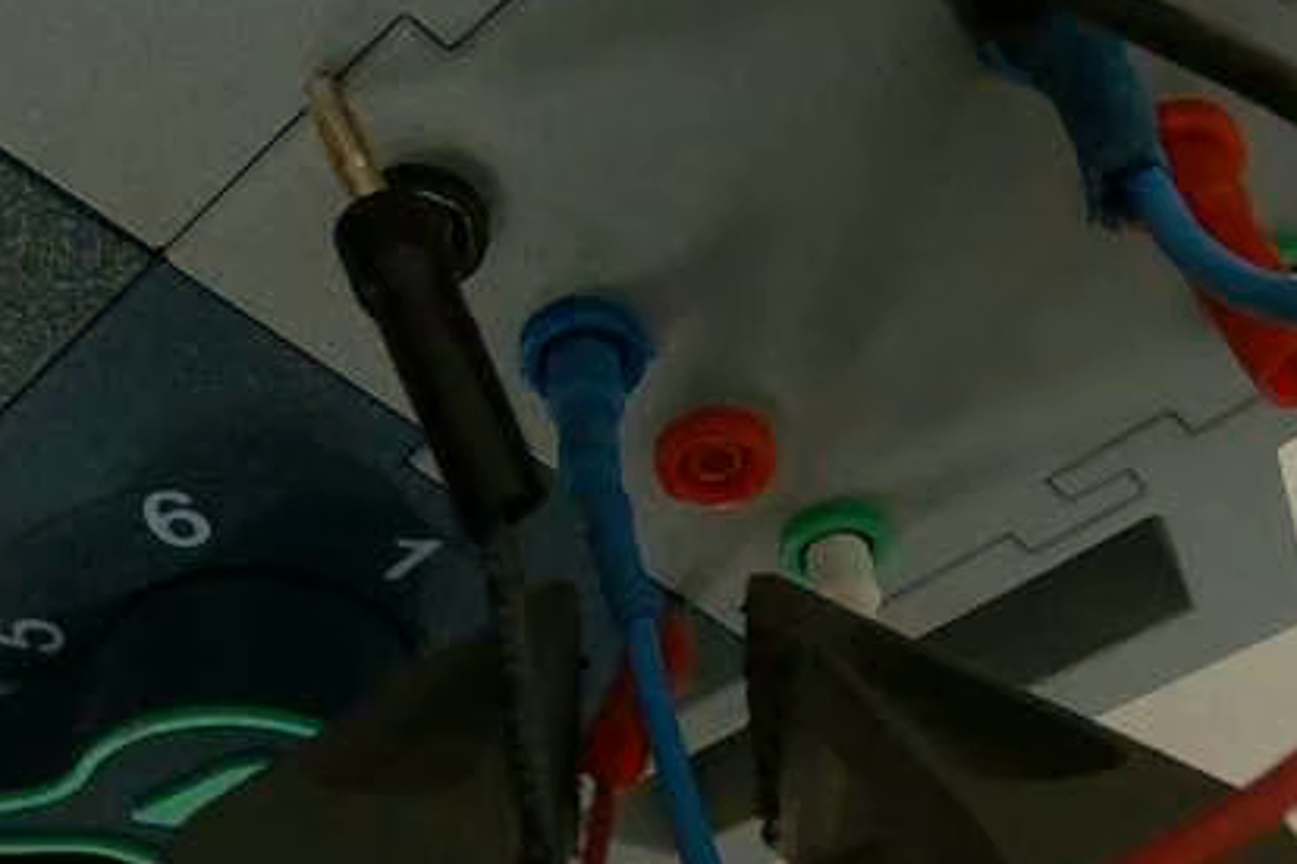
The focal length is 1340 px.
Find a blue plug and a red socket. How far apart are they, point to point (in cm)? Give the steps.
Blue plug: at (582, 347), depth ~ 13.9 cm
Red socket: at (717, 457), depth ~ 15.5 cm
Gap across the image ~ 2.0 cm
Depth gap = 15.5 - 13.9 = 1.6 cm
Straight-line distance = sqrt(gap across the image**2 + depth gap**2) = sqrt(2.0**2 + 1.6**2) = 2.6 cm
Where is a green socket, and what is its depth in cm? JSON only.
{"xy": [808, 532], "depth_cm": 16.2}
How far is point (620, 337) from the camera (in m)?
0.139
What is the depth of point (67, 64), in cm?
11.8
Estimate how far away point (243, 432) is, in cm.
15.0
